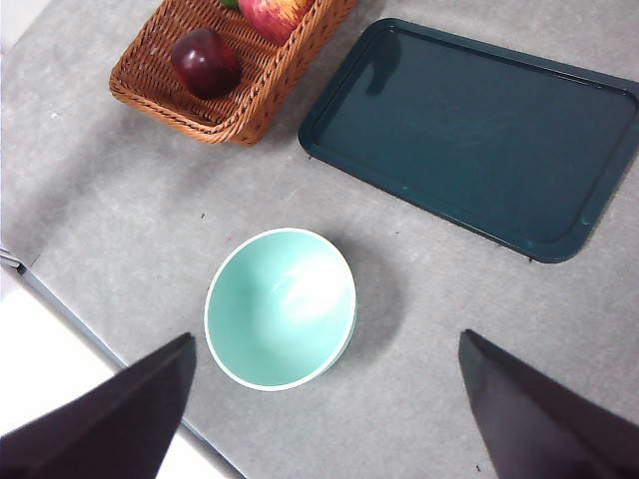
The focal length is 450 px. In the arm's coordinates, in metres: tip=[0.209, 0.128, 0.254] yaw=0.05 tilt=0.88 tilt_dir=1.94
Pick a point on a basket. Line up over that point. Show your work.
Basket: pixel (241, 111)
Spot straight below the gripper: (440, 414)
Gap right in the image ~ -0.140 m
Gap up in the image ~ 0.248 m
Image right, in the arm's axes = (cos(yaw), sin(yaw)) = (cos(0.05), sin(0.05)) = (0.999, 0.050)
Image up, in the arm's axes = (-sin(yaw), cos(yaw)) = (-0.050, 0.999)
Move = gap right * image right + gap up * image up = -0.140 * (0.999, 0.050) + 0.248 * (-0.050, 0.999) = (-0.152, 0.241) m
Target = tip + move = (0.209, 0.128) + (-0.152, 0.241) = (0.057, 0.369) m
Length of the move = sqrt((-0.152)**2 + 0.241**2) = 0.285 m
Lined up before moving (within 0.02 m)? 0.285 >= 0.02, so no
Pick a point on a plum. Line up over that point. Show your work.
Plum: pixel (205, 62)
Spot straight below the gripper: (440, 414)
Gap right in the image ~ -0.187 m
Gap up in the image ~ 0.324 m
Image right, in the arm's axes = (cos(yaw), sin(yaw)) = (cos(0.05), sin(0.05)) = (0.999, 0.050)
Image up, in the arm's axes = (-sin(yaw), cos(yaw)) = (-0.050, 0.999)
Move = gap right * image right + gap up * image up = -0.187 * (0.999, 0.050) + 0.324 * (-0.050, 0.999) = (-0.203, 0.314) m
Target = tip + move = (0.209, 0.128) + (-0.203, 0.314) = (0.006, 0.442) m
Length of the move = sqrt((-0.203)**2 + 0.314**2) = 0.374 m
Lined up before moving (within 0.02 m)? 0.374 >= 0.02, so no
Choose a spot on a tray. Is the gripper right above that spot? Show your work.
Tray: pixel (479, 140)
Spot straight below the gripper: (440, 414)
Gap right in the image ~ 0.056 m
Gap up in the image ~ 0.214 m
Image right, in the arm's axes = (cos(yaw), sin(yaw)) = (cos(0.05), sin(0.05)) = (0.999, 0.050)
Image up, in the arm's axes = (-sin(yaw), cos(yaw)) = (-0.050, 0.999)
Move = gap right * image right + gap up * image up = 0.056 * (0.999, 0.050) + 0.214 * (-0.050, 0.999) = (0.045, 0.217) m
Target = tip + move = (0.209, 0.128) + (0.045, 0.217) = (0.254, 0.345) m
Length of the move = sqrt(0.045**2 + 0.217**2) = 0.222 m
Lined up (within 0.02 m)? 0.222 >= 0.02, so no
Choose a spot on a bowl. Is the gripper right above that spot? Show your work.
Bowl: pixel (281, 308)
Spot straight below the gripper: (440, 414)
Gap right in the image ~ -0.125 m
Gap up in the image ~ 0.085 m
Image right, in the arm's axes = (cos(yaw), sin(yaw)) = (cos(0.05), sin(0.05)) = (0.999, 0.050)
Image up, in the arm's axes = (-sin(yaw), cos(yaw)) = (-0.050, 0.999)
Move = gap right * image right + gap up * image up = -0.125 * (0.999, 0.050) + 0.085 * (-0.050, 0.999) = (-0.129, 0.079) m
Target = tip + move = (0.209, 0.128) + (-0.129, 0.079) = (0.080, 0.207) m
Length of the move = sqrt((-0.129)**2 + 0.079**2) = 0.151 m
Lined up (within 0.02 m)? 0.151 >= 0.02, so no
